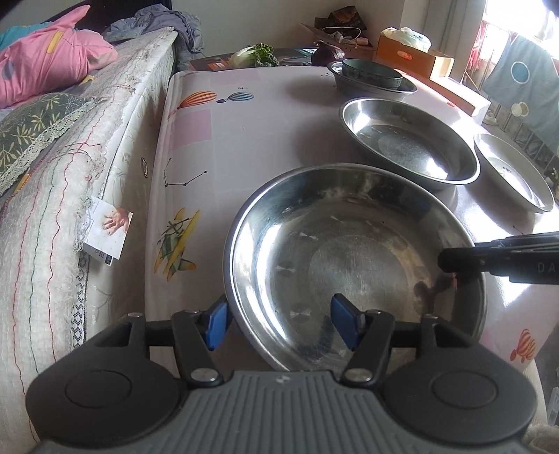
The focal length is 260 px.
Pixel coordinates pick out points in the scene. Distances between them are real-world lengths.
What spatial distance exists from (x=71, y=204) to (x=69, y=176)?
2.8cm

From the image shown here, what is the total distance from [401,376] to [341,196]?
156 millimetres

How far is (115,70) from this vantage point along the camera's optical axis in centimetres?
42.5

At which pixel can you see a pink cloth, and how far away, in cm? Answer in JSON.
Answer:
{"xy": [245, 123], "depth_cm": 32.5}

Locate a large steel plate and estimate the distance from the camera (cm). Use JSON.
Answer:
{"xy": [352, 258], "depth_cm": 18.1}

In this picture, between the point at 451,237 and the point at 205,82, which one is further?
the point at 205,82

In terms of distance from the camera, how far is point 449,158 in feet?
0.97

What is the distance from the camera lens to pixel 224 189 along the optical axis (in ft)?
0.81

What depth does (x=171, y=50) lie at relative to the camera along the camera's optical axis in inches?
43.27

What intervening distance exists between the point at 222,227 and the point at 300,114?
0.23 meters

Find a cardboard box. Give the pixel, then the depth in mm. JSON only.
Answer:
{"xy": [412, 56], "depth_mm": 834}

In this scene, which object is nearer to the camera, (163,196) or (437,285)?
(437,285)

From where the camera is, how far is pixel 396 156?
0.957 ft

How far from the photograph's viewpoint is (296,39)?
1.53 metres

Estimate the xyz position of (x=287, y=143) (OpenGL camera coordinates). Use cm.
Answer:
(0.7, 11.2, -29.7)

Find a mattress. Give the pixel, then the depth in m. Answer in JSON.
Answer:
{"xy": [69, 181], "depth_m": 0.161}

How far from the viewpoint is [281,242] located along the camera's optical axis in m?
0.18

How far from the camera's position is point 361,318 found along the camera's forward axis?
103mm

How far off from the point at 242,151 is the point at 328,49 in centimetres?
53.8

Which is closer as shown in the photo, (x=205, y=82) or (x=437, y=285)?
(x=437, y=285)

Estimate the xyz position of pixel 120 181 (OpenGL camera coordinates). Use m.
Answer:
(-0.235, 0.082, -0.321)
